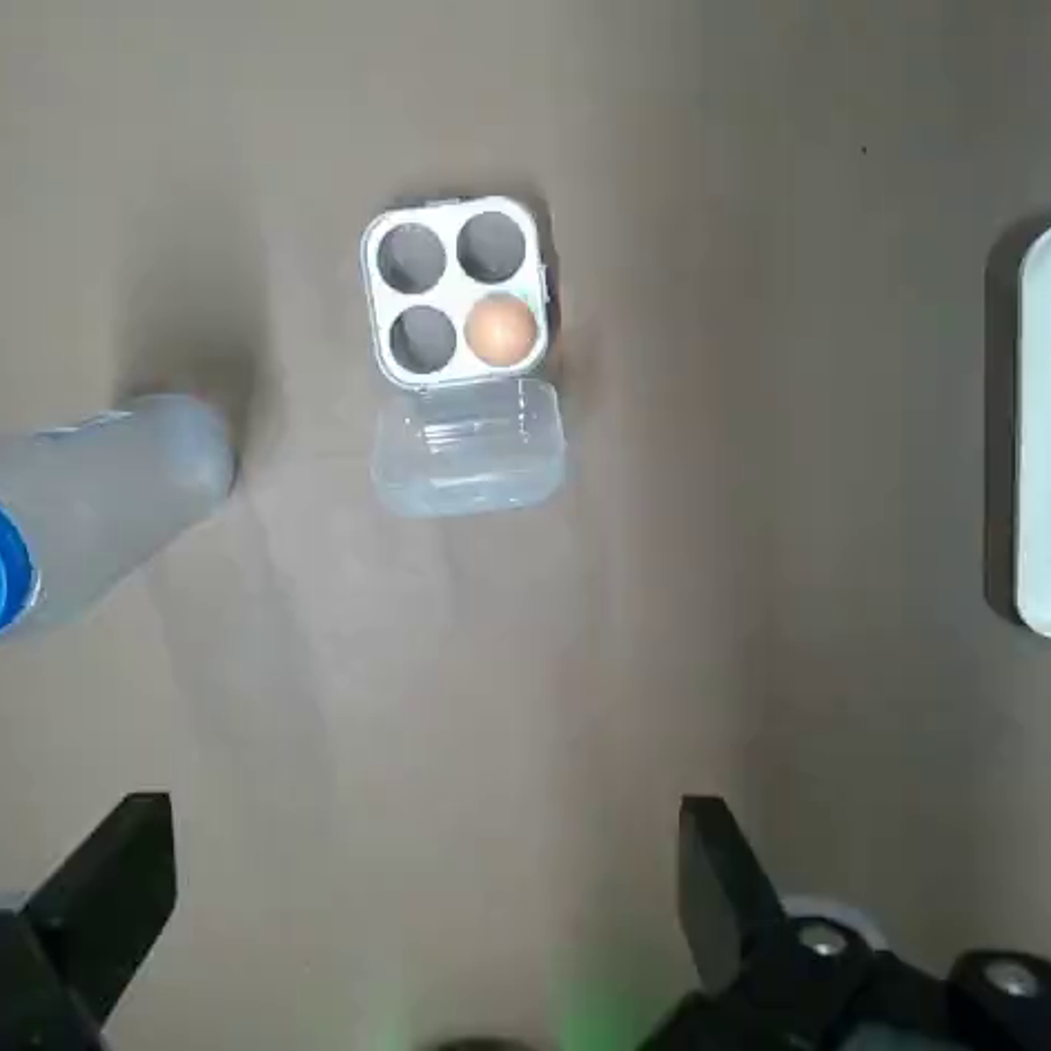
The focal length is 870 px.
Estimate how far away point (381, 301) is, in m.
0.508
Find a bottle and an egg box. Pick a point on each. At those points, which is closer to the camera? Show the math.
Bottle: pixel (27, 531), depth ~ 34.1 cm
Egg box: pixel (457, 295), depth ~ 50.4 cm
Comparison: 34.1 < 50.4
Closer: bottle
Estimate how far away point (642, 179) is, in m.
0.513
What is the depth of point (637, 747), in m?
0.605
